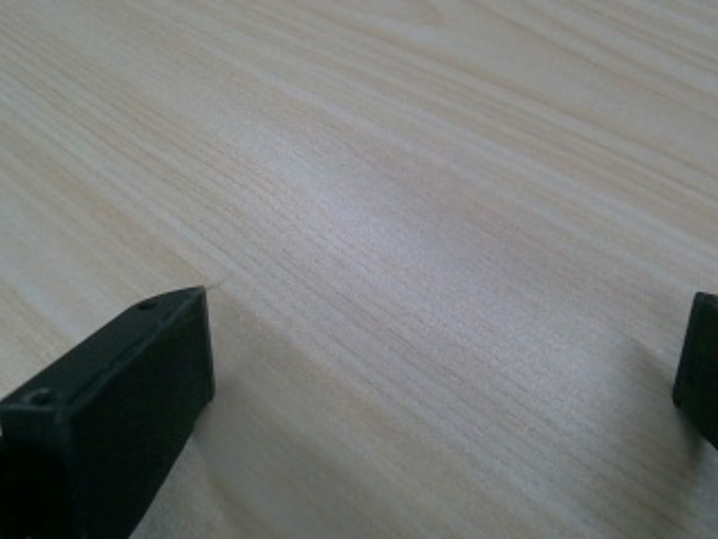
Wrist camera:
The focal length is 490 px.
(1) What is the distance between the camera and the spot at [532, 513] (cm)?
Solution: about 8.8 cm
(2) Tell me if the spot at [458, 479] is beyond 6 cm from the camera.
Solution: yes
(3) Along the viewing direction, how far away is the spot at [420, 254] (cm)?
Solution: about 11.3 cm
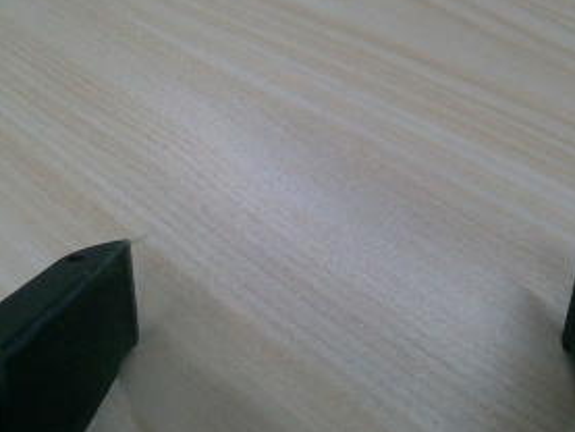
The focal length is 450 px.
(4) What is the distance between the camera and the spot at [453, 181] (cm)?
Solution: about 11.6 cm
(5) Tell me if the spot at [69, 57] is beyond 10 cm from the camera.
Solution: yes
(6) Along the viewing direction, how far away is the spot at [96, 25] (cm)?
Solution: about 14.8 cm
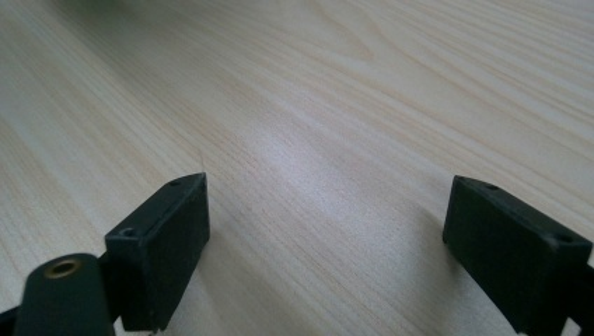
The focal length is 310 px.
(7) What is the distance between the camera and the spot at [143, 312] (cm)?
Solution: about 6.1 cm
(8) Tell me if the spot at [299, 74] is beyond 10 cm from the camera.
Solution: yes
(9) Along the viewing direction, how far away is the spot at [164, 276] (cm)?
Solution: about 6.5 cm
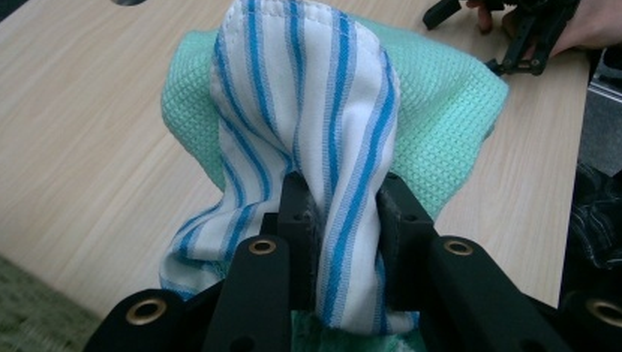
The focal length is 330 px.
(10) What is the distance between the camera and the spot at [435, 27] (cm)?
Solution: about 38.1 cm
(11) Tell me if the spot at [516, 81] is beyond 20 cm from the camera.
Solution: yes
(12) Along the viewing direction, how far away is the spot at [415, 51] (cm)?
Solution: about 10.6 cm
